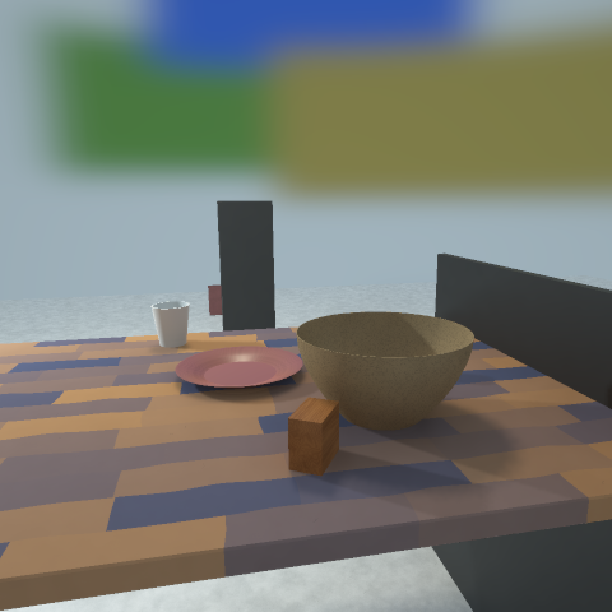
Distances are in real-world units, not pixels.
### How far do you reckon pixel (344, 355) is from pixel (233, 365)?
~377 mm.

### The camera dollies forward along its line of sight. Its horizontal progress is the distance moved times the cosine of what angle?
~12°.

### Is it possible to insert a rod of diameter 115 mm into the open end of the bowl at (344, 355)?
Yes.

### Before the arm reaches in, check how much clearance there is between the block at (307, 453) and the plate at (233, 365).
~173 mm.

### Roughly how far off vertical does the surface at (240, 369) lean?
~90°.

